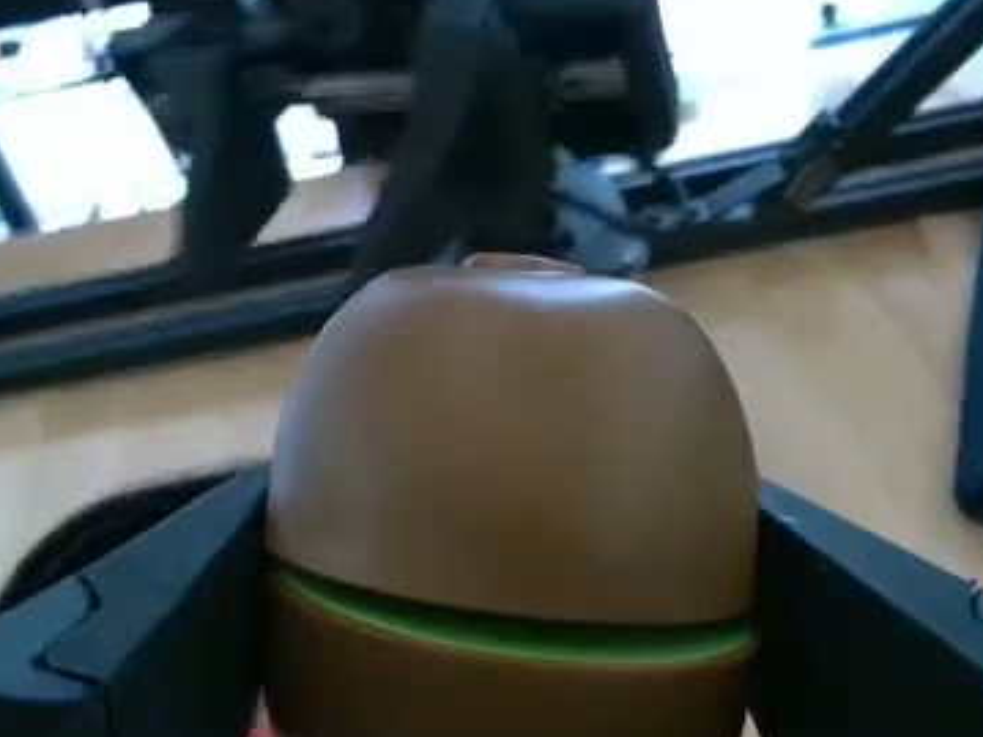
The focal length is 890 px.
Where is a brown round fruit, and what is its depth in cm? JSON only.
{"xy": [513, 508], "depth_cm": 7.9}
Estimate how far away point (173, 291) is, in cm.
51.1
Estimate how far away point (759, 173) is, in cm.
46.1
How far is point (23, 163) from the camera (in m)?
2.18
